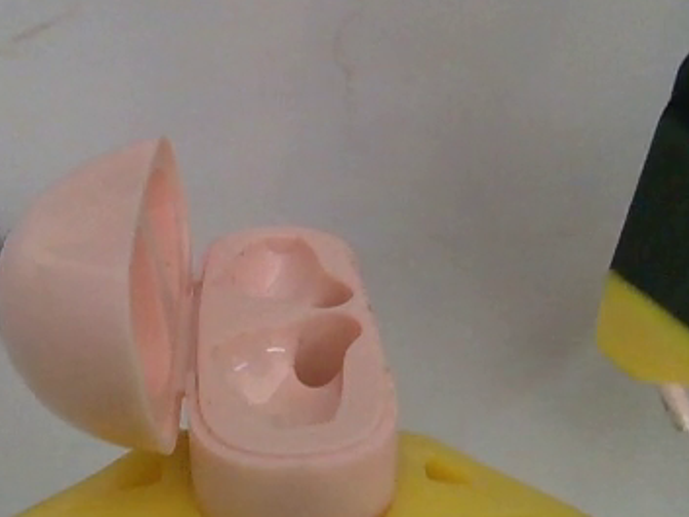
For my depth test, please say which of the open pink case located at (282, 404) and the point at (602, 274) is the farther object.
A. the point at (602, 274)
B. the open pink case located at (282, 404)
A.

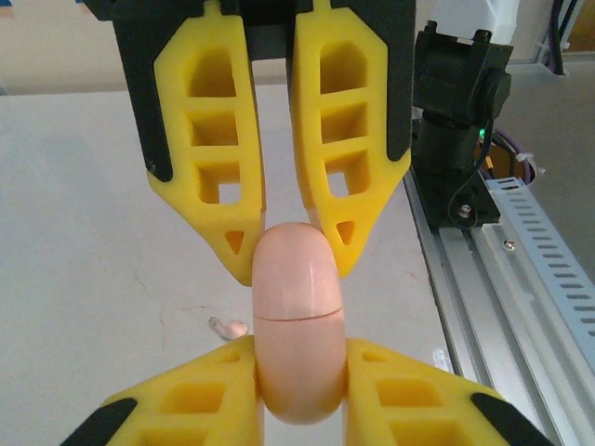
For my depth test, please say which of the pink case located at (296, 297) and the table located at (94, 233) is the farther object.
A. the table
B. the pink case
A.

